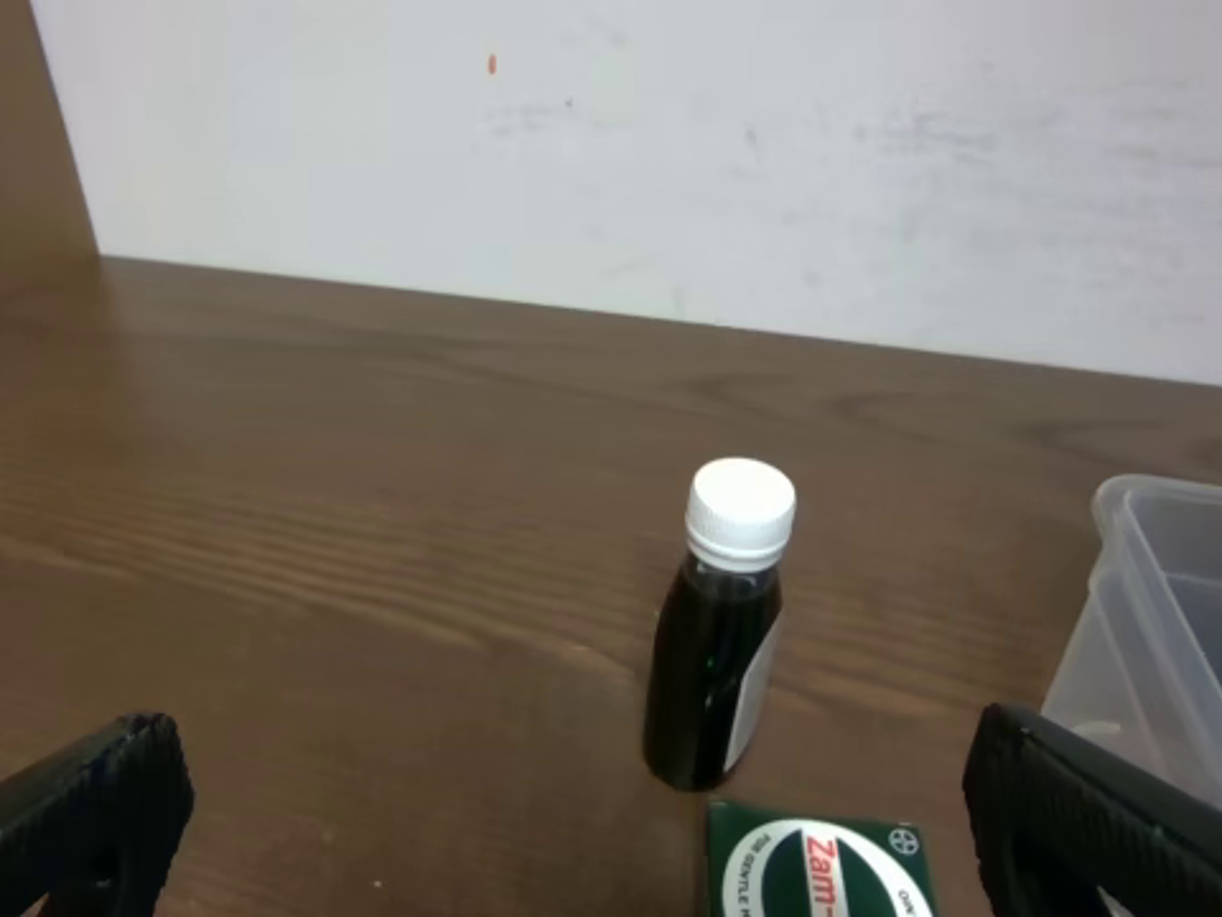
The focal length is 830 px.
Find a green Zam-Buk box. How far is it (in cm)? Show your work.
Pixel: (793, 867)
Opposite edges: (709, 859), (925, 859)
Size in the image = 925 - 709 = 216 px
Physical size ≈ 6.2 cm
Depth = focal length · physical size / size in the image = 830 · 6.2 / 216 = 23.8 cm
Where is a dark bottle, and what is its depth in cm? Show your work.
Pixel: (719, 615)
Opposite edges: (663, 612), (775, 638)
Size in the image = √((775 - 663)² + (638 - 612)²) = 115 px
Physical size ≈ 3.4 cm
Depth = focal length · physical size / size in the image = 830 · 3.4 / 115 = 24.5 cm
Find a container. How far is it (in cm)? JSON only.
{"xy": [1154, 701], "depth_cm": 20.9}
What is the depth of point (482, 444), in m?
0.463
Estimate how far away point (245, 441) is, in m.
0.460
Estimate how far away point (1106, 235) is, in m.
0.513
